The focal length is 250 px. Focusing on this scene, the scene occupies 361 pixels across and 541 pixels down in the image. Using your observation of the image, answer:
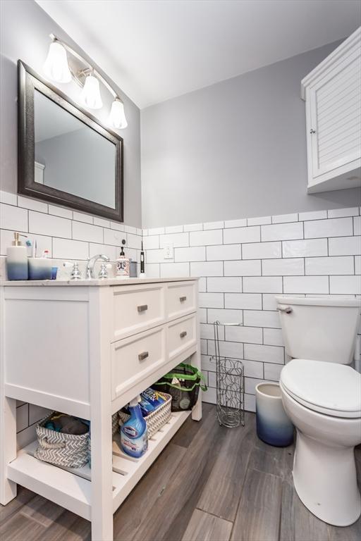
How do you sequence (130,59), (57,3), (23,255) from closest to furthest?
1. (23,255)
2. (57,3)
3. (130,59)

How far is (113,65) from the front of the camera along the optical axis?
1622 mm

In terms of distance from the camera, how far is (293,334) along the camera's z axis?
1.38 metres

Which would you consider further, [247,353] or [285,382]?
[247,353]

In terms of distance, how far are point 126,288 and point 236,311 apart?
3.29ft

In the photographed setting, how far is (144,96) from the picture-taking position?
1.91 m

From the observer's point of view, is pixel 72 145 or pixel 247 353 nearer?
pixel 72 145

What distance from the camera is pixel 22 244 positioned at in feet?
3.67

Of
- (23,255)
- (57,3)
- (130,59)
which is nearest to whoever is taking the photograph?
(23,255)

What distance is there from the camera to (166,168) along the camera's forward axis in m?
1.96

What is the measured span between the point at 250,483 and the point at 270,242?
1259 mm

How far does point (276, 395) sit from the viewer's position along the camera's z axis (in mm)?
1512

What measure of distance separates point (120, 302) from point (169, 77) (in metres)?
1.70

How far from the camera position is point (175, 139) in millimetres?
1924

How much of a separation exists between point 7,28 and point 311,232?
1821 mm

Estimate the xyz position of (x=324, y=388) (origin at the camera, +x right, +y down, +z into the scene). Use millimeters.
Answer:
(571, 468, 992)

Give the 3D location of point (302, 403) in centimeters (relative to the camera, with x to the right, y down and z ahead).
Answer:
(46, 50, 95)

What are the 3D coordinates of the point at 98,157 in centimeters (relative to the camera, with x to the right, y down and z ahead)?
(-52, -72, 160)

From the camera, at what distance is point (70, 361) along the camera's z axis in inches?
33.3

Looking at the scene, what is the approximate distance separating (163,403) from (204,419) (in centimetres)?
51

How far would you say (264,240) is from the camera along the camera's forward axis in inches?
64.5

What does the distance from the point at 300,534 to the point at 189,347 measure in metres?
0.83

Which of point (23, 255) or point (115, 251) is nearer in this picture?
point (23, 255)
